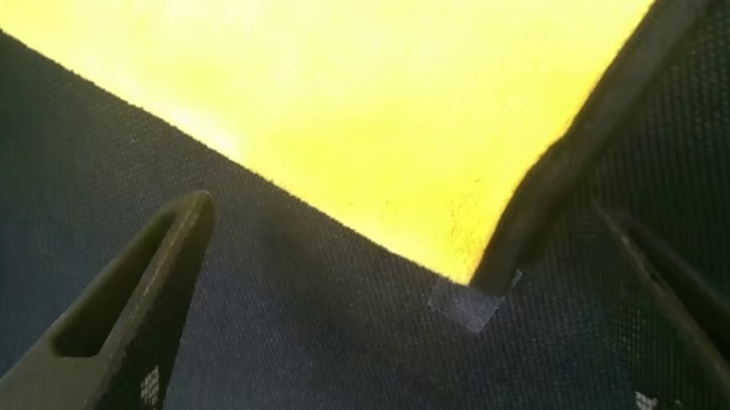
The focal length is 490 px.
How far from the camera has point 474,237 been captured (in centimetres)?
12.7

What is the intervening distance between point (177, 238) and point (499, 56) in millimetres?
81

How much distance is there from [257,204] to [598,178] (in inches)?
3.64

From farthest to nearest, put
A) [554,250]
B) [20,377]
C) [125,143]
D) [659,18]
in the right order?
[125,143], [554,250], [659,18], [20,377]

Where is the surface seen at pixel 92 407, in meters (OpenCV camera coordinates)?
(-0.038, 0.029, 0.066)

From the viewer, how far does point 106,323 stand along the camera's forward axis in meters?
0.084

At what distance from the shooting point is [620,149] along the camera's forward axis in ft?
0.386

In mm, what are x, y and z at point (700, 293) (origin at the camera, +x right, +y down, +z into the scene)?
(61, 16, 89)

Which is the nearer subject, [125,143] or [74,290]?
[125,143]

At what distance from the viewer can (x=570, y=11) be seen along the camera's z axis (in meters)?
0.107

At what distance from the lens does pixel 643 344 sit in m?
0.094

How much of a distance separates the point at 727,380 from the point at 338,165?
9.3 cm

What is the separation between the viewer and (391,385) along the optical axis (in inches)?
5.96

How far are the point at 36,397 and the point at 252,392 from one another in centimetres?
10.7

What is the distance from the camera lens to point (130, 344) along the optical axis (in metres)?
0.078

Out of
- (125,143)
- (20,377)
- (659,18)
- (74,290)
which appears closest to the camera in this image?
(20,377)

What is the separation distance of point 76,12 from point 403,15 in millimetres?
92

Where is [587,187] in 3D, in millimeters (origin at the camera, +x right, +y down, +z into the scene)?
(54, -4, 122)

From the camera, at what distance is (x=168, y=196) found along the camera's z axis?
0.500ft

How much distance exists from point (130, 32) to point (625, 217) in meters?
0.133

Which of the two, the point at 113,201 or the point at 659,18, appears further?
the point at 113,201

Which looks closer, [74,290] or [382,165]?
[382,165]

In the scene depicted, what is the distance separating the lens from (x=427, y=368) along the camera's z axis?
147mm
